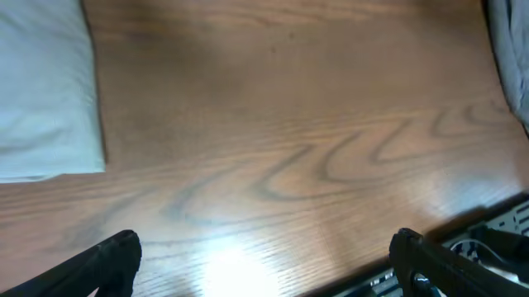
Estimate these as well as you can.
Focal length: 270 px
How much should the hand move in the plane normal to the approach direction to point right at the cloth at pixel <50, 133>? left by 211mm / down by 29mm
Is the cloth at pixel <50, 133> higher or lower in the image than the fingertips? higher
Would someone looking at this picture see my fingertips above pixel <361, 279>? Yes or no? yes
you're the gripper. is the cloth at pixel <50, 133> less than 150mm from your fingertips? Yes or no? no
